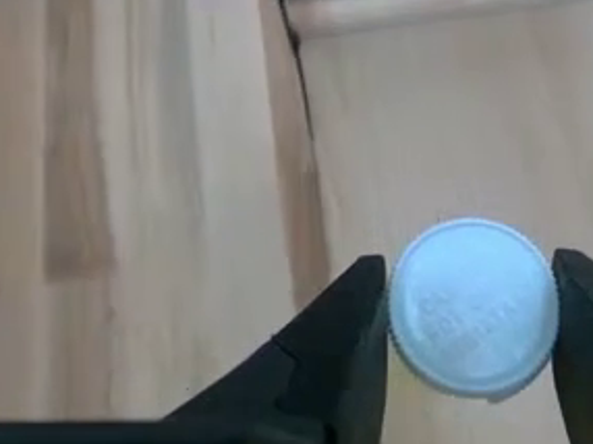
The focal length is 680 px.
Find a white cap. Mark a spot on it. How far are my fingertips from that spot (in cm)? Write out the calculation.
Where the fingertips would meet: pixel (459, 283), depth: about 10.9 cm
White cap: pixel (473, 293), depth: about 10.0 cm
Ahead = object depth - fingertip depth = 10.0 - 10.9 = -0.9 cm
Right of the fingertips: about 0.1 cm
Down from the fingertips: about 0.0 cm
Distance = sqrt(ahead^2 + right^2 + down^2) = sqrt((-0.9)^2 + 0.1^2 + 0.0^2) = 0.9 cm
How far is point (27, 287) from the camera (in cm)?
35.8
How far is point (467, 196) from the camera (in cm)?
22.3
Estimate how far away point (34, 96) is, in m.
0.396
